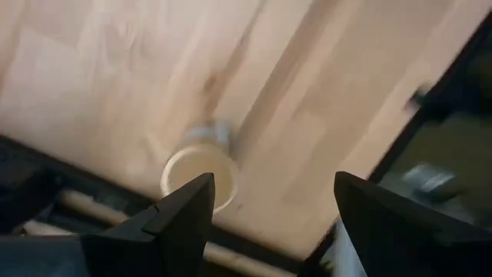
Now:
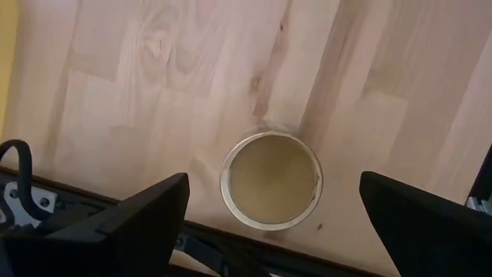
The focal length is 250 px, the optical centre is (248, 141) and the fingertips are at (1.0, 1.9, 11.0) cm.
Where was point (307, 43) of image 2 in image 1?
[260, 61]
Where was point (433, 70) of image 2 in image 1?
[347, 110]
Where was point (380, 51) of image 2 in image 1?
[314, 85]
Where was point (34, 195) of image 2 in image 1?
out of view
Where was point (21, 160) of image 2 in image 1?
out of view
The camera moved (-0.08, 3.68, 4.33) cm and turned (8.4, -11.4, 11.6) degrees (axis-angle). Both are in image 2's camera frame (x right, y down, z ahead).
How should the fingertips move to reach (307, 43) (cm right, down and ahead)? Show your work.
Match in image 1: (260, 61)
Lens distortion: small
With the camera's turn undone = (260, 61) rotated by (-8.4, 11.4, -11.6) degrees = (297, 93)
Disparity in y = 93 - 43 = 50 px
Pixels from centre = 93 - 141 = -48 px
Depth = (focal length * move down - pixels from centre * move ahead) / disparity = (250 * 3.68 - (-48) * 4.33) / 50 = (920 - (-207.84)) / 50 = 1127.84 / 50 = 22.6 cm
Right of the camera = (x - centre x) * depth / focal length = (307 - 248) * 22.6 / 250 = 5.3 cm
Down from the camera = (y - centre y) * depth / focal length = (43 - 141) * 22.6 / 250 = -8.9 cm
From the fingertips = (right, down, depth) - fingertips = (5.3, -8.9, 22.6) - (1.0, 1.9, 11.0) = (4.3, -10.8, 11.6) cm
Between the fingers? no
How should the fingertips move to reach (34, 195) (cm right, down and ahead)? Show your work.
Match in image 1: out of view, so can't triangulate
Depth by eye: about 24.0 cm
Right of the camera: about -20.8 cm
Down from the camera: about 5.3 cm
From the fingertips = (right, down, depth) - fingertips = (-20.8, 5.3, 24.0) - (1.0, 1.9, 11.0) = (-21.8, 3.4, 13.0) cm
Between the fingers? no
